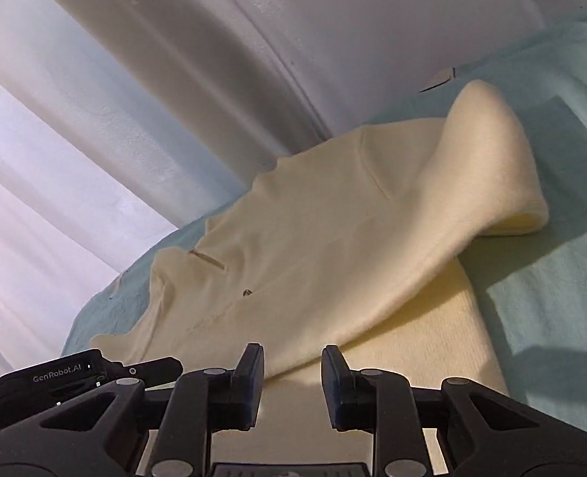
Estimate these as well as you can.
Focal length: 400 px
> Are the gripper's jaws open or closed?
Open
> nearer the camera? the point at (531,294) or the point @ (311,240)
the point at (531,294)
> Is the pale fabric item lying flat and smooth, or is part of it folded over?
Partly folded over
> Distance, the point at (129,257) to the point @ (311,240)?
21.2 in
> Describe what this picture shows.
A black robot gripper is in front of a cream-coloured piece of fabric, partly folded over, on a blue-green surface with a pale curtain behind it.
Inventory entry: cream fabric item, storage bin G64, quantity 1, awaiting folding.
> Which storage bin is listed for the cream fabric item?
The cream fabric item is listed in storage bin G64.
